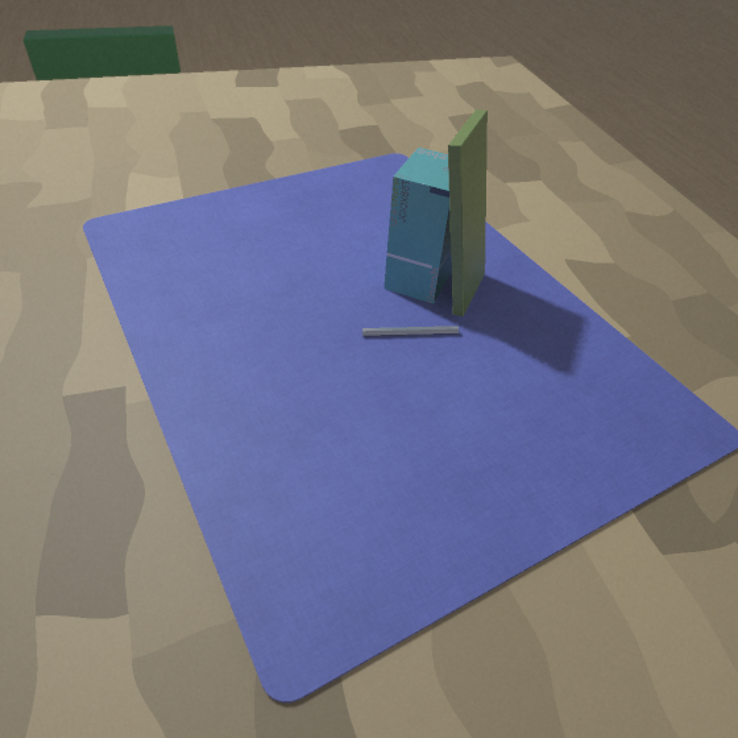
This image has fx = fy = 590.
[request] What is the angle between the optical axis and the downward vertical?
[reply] 44°
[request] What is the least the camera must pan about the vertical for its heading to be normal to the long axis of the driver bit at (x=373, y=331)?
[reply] 5°
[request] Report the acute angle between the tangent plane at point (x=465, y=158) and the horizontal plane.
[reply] 80°
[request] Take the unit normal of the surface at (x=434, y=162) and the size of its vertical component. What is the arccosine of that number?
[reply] 0°
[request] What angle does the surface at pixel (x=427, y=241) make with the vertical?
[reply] 0°
